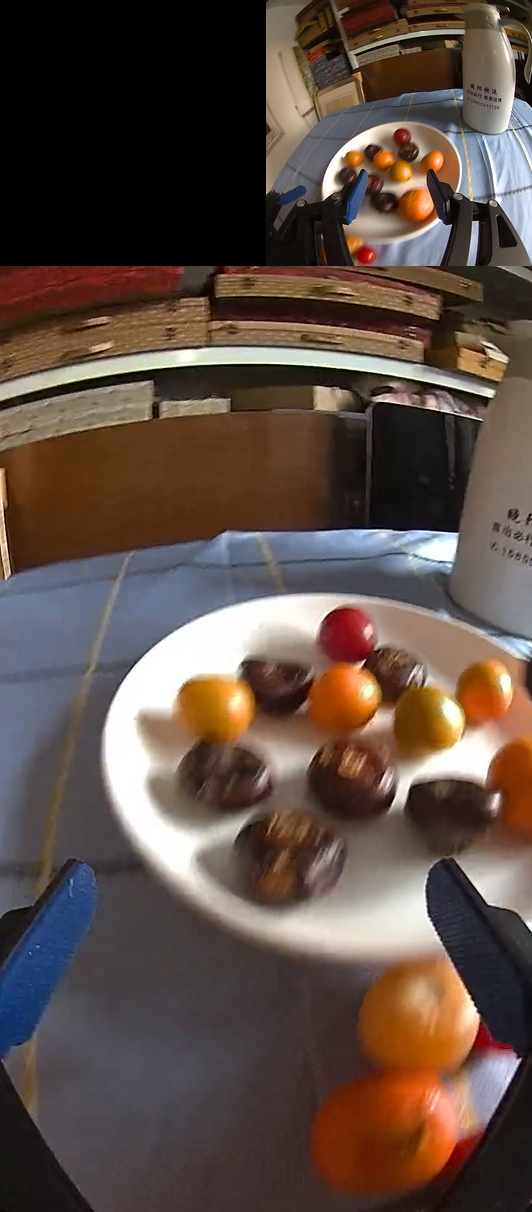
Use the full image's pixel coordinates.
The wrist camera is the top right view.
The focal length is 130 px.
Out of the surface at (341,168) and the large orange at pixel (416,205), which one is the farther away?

My answer is the surface at (341,168).

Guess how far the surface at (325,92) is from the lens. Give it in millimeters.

I'd say 1138 mm.

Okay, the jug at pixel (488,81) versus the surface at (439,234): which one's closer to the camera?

Should be the surface at (439,234).

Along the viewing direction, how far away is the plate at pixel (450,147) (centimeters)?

About 21.0 cm from the camera.

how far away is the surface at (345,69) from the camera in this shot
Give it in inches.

The surface at (345,69) sits about 43.3 in away.

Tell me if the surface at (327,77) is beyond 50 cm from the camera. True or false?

true

